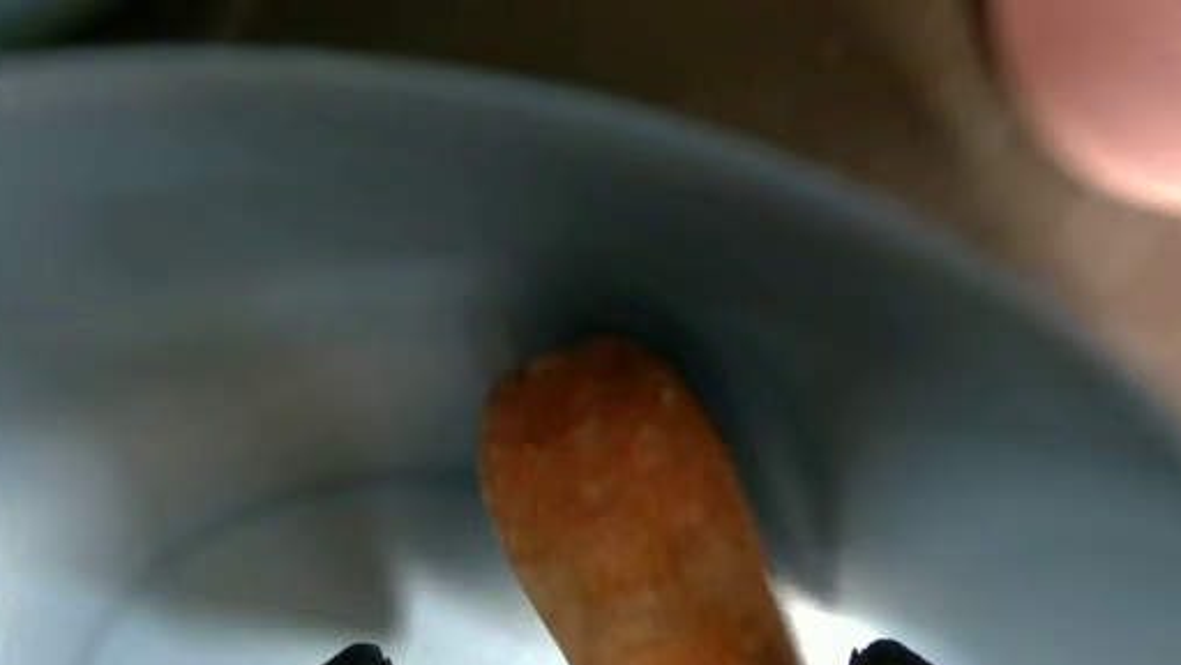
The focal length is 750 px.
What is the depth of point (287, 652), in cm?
10.6
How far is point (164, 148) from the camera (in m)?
0.084
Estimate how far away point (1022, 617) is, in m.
0.111
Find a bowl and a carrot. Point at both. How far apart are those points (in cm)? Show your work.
Bowl: pixel (234, 252), depth ≈ 8.8 cm
Carrot: pixel (619, 509), depth ≈ 7.3 cm
Difference across the image ≈ 5.4 cm
Depth difference = 8.8 - 7.3 = 1.5 cm
Total distance = √(difference across the image² + depth difference²) = √(5.4² + 1.5²) = 5.6 cm
